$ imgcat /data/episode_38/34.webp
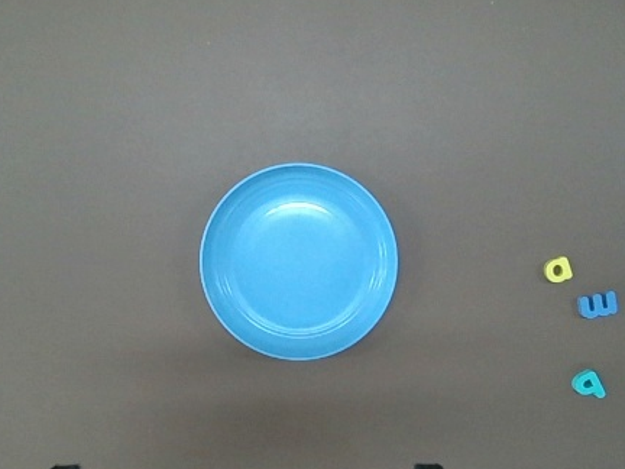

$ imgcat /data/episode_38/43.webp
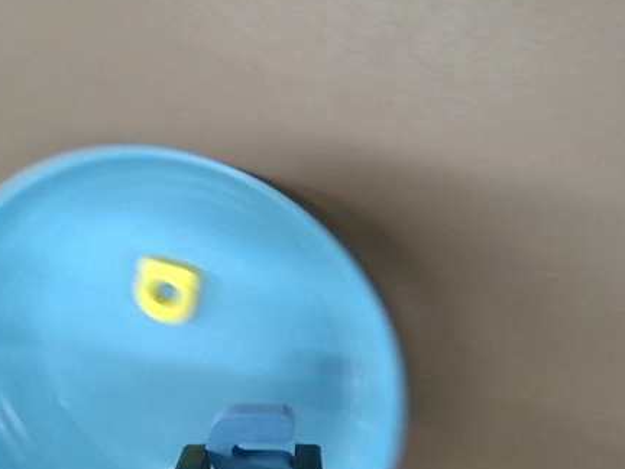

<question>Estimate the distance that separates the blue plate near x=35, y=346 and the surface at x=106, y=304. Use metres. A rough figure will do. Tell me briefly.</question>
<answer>Just about 0.04 m.</answer>
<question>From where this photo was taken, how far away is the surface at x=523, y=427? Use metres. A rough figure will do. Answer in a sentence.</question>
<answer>It's roughly 0.24 m from the lens.</answer>
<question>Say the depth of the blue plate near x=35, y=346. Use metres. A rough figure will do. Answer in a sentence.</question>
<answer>Its depth is about 0.24 m.</answer>
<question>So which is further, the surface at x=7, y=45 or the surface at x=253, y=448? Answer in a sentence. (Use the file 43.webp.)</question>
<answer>The surface at x=7, y=45 is farther.</answer>
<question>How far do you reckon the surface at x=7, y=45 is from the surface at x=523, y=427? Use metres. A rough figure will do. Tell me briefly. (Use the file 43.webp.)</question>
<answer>Just about 0.26 m.</answer>
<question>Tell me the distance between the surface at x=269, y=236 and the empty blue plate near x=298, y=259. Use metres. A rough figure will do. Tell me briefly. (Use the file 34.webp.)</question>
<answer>About 0.04 m.</answer>
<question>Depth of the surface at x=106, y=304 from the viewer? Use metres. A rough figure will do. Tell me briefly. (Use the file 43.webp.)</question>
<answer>0.24 m from the camera.</answer>
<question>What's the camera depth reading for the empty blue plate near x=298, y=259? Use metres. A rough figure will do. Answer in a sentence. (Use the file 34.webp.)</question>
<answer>That's 0.58 m.</answer>
